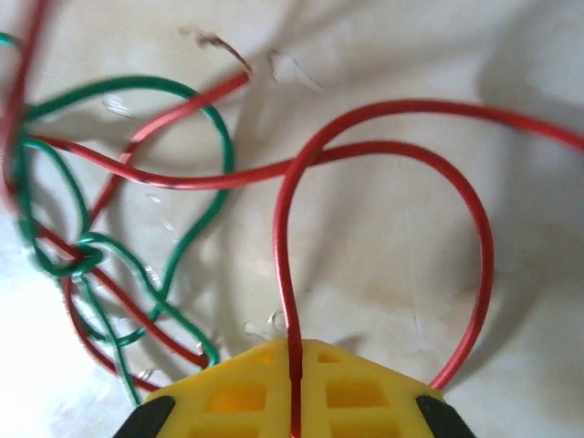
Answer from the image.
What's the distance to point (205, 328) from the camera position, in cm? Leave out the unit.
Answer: 11.7
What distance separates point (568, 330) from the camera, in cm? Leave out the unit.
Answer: 9.1
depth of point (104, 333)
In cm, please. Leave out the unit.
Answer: 12.5
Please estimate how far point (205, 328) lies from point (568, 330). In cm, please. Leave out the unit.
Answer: 10.3
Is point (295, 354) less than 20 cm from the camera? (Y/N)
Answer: Y
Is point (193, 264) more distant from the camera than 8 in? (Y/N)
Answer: N
